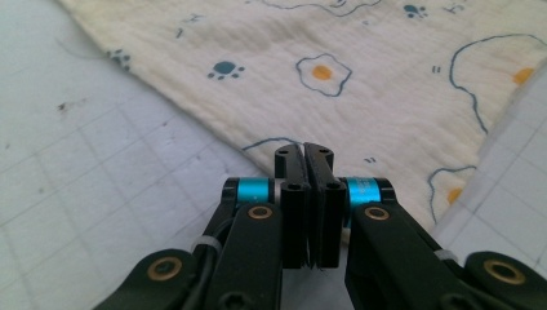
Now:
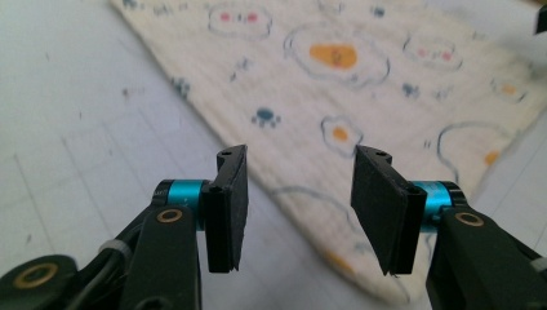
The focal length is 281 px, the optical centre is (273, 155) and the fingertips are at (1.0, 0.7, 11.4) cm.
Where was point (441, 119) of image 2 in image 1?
[456, 38]
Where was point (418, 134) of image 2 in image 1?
[424, 60]
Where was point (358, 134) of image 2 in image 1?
[344, 71]
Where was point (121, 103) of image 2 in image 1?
[58, 122]
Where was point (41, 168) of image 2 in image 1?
out of view
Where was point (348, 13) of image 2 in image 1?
out of view
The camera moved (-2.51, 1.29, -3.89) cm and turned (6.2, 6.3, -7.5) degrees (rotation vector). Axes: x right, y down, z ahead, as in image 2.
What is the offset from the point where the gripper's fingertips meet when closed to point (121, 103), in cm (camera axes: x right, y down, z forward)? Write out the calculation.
Match in image 1: (58, 122)
Lens distortion: small
Without the rotation = (58, 122) rotated by (-6.2, -6.3, 7.5) degrees = (13, 119)
Parallax in x = 13 − 121 = -108 px
Pixels from centre = 13 − 273 = -260 px
Depth = (focal length × move right − pixels from centre × move ahead) / parallax = (281 × (-2.51) − (-260) × (-3.89)) / (-108) = (-705.31 − 1011.4) / (-108) = -1716.71 / (-108) = 15.9 cm
Right of the camera = (x − centre x) × depth / focal length = (121 − 273) × 15.9 / 281 = -8.6 cm
Down from the camera = (y − centre y) × depth / focal length = (103 − 155) × 15.9 / 281 = -2.9 cm
From the fingertips = (right, down, depth) − fingertips = (-8.6, -2.9, 15.9) − (1.0, 0.7, 11.4) = (-9.6, -3.6, 4.5) cm
If I closed now, would that point be between the fingertips? no
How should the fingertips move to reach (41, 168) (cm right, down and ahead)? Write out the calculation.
Match in image 1: out of view, so can't triangulate
Depth by eye ≈ 13.1 cm
Right of the camera = (x − centre x) × depth / focal length = (41 − 273) × 13.1 / 281 = -10.8 cm
Down from the camera = (y − centre y) × depth / focal length = (168 − 155) × 13.1 / 281 = 0.6 cm
From the fingertips = (right, down, depth) − fingertips = (-10.8, 0.6, 13.1) − (1.0, 0.7, 11.4) = (-11.8, -0.1, 1.7) cm
If I closed now, would that point be between the fingertips? no
